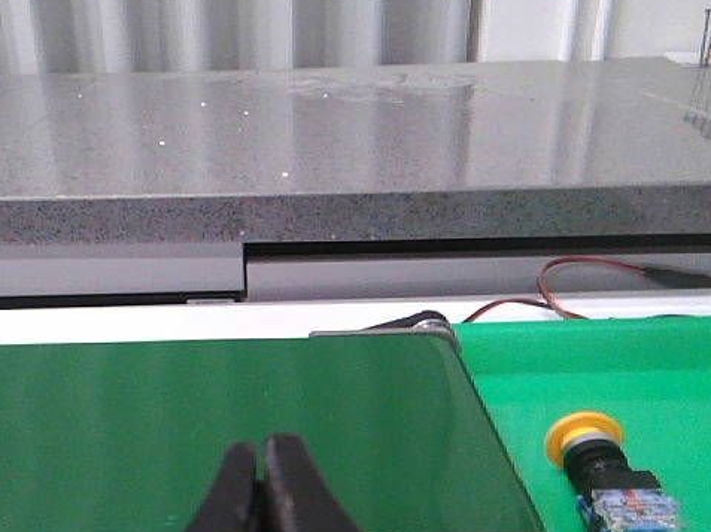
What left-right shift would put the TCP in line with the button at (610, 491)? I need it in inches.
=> Right 6.1 inches.
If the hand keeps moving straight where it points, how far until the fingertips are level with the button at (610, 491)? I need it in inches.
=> 7.2 inches.
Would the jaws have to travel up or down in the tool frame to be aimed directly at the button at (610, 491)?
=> Down.
